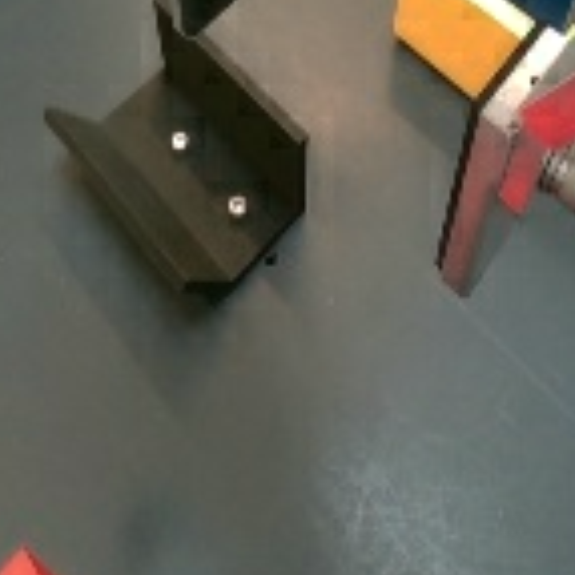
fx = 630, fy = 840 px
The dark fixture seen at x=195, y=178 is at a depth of 0.36m.
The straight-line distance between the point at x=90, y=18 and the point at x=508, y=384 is 0.32m.
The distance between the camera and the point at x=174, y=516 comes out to 0.30m.
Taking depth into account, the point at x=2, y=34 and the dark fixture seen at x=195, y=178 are 0.17m apart.
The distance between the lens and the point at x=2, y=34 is 0.42m.
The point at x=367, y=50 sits 0.41m from the camera.
